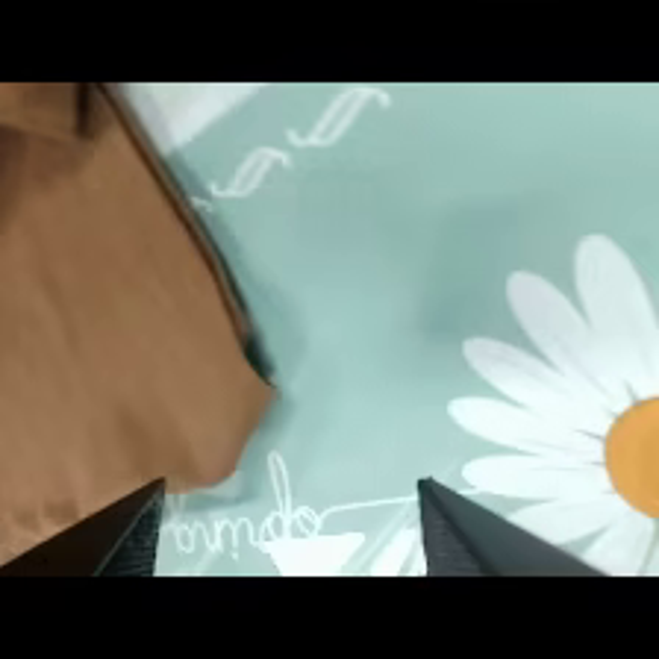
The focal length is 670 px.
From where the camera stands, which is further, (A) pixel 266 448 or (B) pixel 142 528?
(A) pixel 266 448

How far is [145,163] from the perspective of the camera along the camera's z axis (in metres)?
0.23

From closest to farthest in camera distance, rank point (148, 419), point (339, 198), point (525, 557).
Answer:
1. point (525, 557)
2. point (339, 198)
3. point (148, 419)

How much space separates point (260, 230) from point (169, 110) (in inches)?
1.92

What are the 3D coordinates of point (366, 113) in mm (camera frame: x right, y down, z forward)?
(21, -67, 180)

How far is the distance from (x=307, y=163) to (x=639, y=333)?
99 mm

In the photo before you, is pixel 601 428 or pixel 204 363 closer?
pixel 601 428

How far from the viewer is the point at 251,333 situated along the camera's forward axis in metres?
0.23

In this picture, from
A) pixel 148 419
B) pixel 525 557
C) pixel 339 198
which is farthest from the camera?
pixel 148 419

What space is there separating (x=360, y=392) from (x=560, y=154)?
0.09 metres

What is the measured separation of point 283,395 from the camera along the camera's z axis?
238 mm

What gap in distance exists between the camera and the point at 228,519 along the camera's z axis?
28.9cm

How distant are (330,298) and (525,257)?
0.200 feet

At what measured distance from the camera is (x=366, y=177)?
7.35 inches

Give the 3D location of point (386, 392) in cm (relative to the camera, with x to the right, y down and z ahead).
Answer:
(3.2, 0.8, 21.2)

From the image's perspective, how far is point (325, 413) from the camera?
23.0cm

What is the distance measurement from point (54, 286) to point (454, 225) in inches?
7.05

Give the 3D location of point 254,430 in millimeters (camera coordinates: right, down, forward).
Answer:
(-12, 25, 256)

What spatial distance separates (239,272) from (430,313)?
0.226 ft

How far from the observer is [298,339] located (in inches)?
8.81

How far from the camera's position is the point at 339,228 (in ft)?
0.65

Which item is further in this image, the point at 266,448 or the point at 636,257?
the point at 266,448

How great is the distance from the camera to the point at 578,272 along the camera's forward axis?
0.16m
